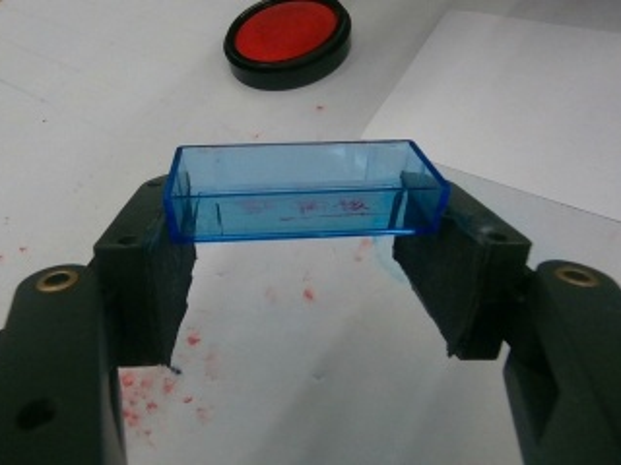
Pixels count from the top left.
Q: Estimate the real-world distance between pixel (396, 86) and pixel (156, 78).
A: Straight line: 13.7 centimetres.
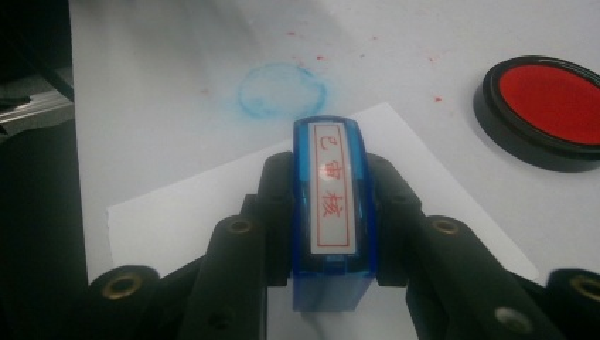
Q: Estimate the real-world distance between pixel (302, 182) and pixel (494, 85).
A: Straight line: 12.9 centimetres.
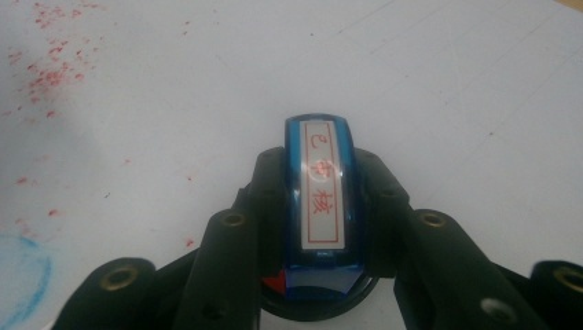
Q: Estimate the real-world distance between pixel (462, 55) and pixel (510, 171).
A: Straight line: 9.1 centimetres.
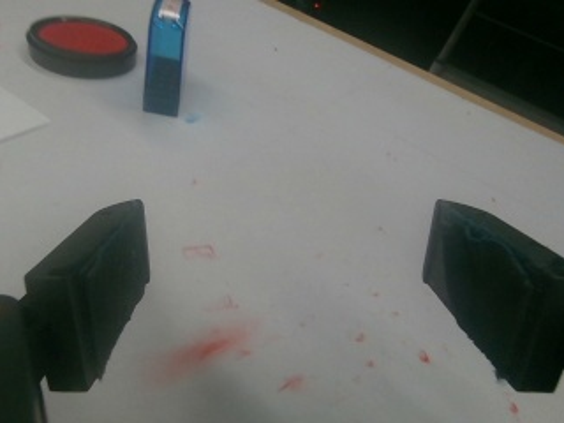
Q: Estimate the real-world distance between pixel (66, 37) and pixel (76, 201).
A: Straight line: 14.6 centimetres.
